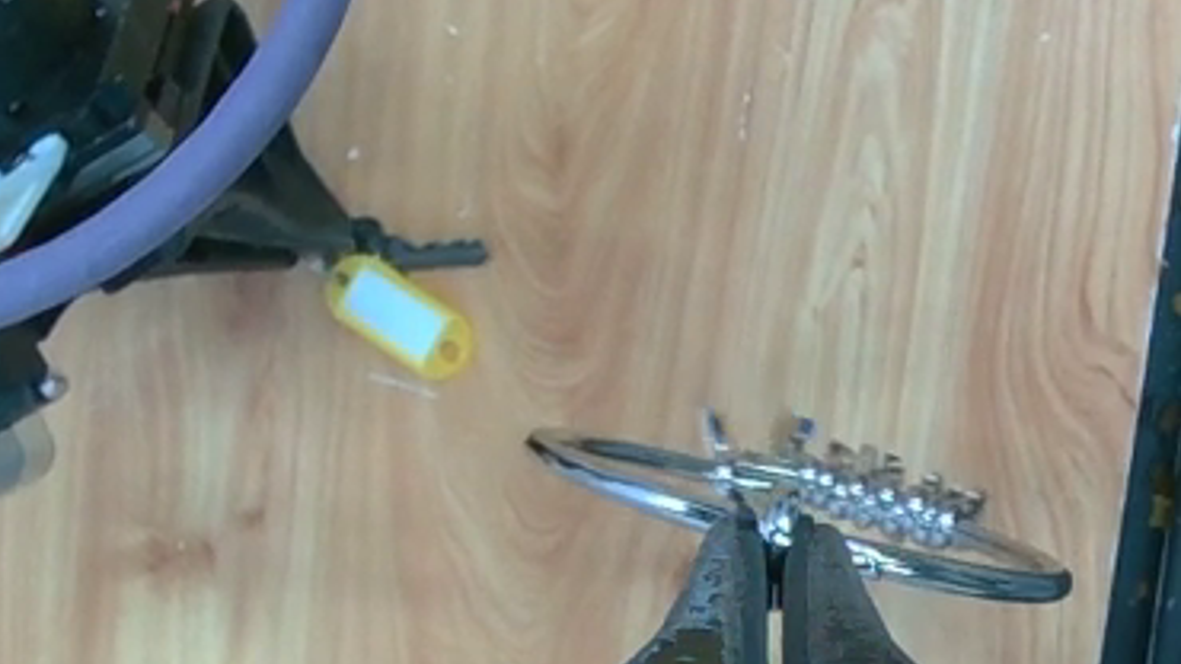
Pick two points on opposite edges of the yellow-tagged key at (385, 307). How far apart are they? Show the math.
Physical span ≈ 4.9 cm
Endpoints: (334, 270), (464, 363)
Span in the image = sqrt((464 - 334)^2 + (363 - 270)^2) = 160 px
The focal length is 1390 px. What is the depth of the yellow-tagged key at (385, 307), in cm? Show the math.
Distance = focal length * physical span / span in the image = 1390 * 4.9 / 160 = 42.6 cm
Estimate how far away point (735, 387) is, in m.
0.391
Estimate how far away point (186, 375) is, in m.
0.426
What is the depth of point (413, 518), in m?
0.413
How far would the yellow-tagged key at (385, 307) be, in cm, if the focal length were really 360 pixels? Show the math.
Distance = focal length * physical span / span in the image = 360 * 4.9 / 160 = 11.0 cm
